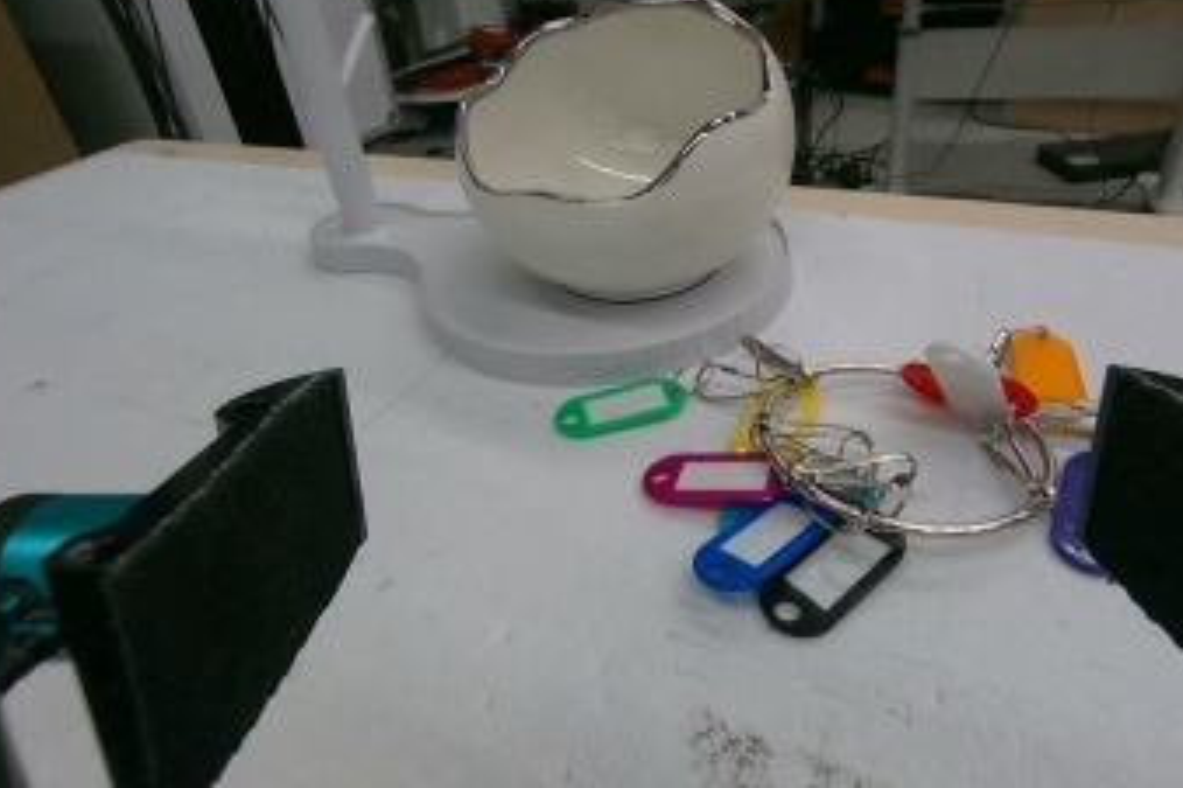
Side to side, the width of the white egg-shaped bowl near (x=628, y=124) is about 0.124 m.
